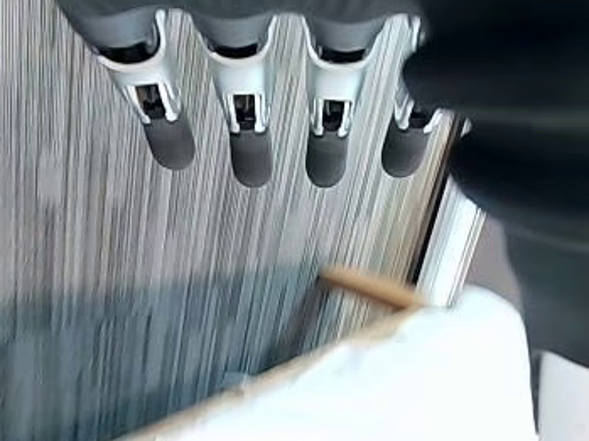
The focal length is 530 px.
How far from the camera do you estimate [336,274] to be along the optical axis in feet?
4.062

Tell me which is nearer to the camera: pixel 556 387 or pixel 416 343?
pixel 556 387

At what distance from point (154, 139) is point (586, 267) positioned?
0.124 meters

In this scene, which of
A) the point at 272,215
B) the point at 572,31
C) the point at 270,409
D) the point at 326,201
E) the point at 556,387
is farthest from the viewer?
the point at 326,201

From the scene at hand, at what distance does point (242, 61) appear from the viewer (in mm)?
147

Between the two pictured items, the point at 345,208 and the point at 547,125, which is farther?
the point at 345,208

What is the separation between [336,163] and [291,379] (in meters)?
0.521

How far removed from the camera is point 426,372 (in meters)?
0.759

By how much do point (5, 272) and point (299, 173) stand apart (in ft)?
1.833

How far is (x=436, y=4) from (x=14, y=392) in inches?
32.46

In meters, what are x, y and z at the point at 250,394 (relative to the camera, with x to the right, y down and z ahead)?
(-0.051, 0.203, 0.599)

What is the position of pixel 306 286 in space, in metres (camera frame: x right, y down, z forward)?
(0.028, 0.152, 1.205)

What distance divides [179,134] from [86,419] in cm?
81.5

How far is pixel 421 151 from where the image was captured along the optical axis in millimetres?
166

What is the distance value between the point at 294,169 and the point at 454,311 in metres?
0.433

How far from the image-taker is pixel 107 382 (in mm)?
846

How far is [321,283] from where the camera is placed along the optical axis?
4.082 feet

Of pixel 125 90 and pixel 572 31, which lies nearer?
pixel 572 31

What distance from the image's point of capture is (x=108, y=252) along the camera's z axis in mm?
791

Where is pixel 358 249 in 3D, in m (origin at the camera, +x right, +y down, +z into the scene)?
(0.164, 0.074, 1.334)

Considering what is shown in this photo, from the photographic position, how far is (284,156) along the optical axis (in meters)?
1.025

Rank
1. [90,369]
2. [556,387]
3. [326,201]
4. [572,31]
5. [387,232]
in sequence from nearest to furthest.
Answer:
1. [572,31]
2. [556,387]
3. [90,369]
4. [326,201]
5. [387,232]

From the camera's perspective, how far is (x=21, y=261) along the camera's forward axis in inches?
27.44
